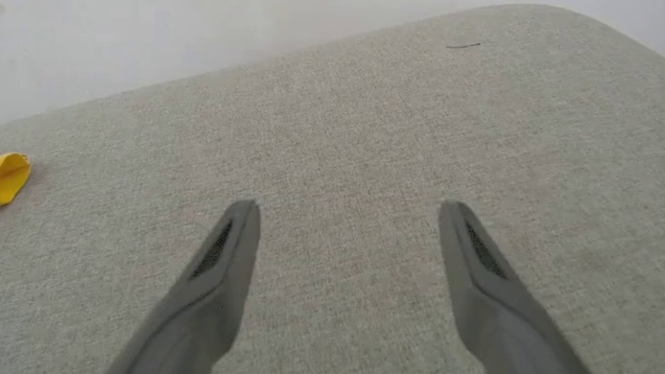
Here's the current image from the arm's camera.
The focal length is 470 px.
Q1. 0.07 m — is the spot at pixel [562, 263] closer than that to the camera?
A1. no

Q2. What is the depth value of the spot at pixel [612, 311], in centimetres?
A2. ~14.2 cm

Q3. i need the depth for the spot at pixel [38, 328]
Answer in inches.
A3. ~6.5 in

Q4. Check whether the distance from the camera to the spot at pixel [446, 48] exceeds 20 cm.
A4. yes

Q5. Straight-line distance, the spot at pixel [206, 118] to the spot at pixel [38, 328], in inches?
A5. ~5.3 in

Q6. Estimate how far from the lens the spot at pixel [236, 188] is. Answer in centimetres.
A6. ~20.8 cm

